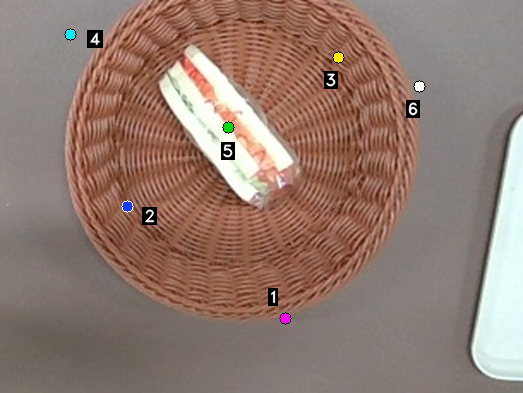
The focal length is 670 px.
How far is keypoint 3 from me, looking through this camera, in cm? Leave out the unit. 58.8
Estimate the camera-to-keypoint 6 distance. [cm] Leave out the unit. 62.5
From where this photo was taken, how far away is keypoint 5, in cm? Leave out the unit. 51.6
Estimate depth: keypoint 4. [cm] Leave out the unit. 58.5
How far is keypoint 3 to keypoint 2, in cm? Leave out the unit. 22.4
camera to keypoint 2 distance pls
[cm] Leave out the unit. 59.9
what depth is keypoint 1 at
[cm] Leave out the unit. 65.2
